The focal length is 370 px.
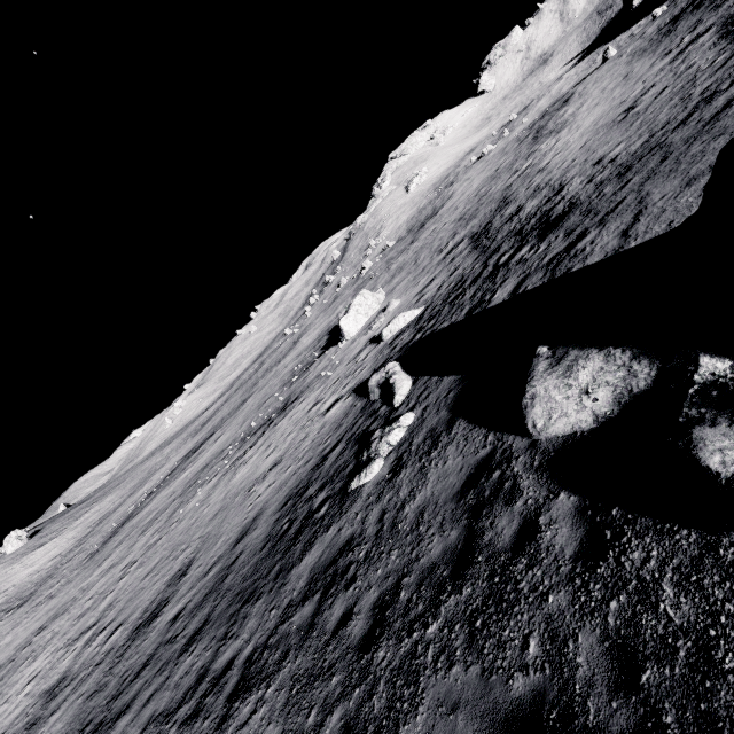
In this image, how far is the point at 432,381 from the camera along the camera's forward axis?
503 inches

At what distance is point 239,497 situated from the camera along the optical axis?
19922 mm

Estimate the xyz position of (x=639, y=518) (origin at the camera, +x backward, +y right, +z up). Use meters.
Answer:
(-4.43, 3.29, -1.84)

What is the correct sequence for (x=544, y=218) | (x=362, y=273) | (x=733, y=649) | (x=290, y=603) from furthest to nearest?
(x=362, y=273)
(x=544, y=218)
(x=290, y=603)
(x=733, y=649)

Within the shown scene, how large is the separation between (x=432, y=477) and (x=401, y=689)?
4008mm

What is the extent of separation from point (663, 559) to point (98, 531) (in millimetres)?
61533

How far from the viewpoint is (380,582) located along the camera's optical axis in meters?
7.24

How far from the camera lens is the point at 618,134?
20.5 meters

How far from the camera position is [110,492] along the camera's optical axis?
2709 inches

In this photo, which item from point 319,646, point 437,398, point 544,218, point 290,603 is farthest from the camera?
point 544,218

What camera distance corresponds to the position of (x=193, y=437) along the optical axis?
5859 cm

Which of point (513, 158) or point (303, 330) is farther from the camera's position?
point (303, 330)

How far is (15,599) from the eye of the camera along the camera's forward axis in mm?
44188

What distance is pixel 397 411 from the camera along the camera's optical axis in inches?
516

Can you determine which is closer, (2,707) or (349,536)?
(349,536)

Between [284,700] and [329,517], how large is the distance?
4426mm

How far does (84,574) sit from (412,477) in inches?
1540

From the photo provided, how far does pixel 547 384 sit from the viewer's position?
278 inches

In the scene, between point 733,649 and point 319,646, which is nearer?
point 733,649

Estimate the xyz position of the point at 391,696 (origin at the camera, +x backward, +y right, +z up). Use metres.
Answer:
(-5.18, 0.35, -4.66)

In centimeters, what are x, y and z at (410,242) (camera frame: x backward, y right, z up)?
(-5322, 624, 1804)

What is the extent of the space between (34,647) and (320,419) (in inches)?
1022

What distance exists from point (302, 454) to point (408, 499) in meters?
10.3
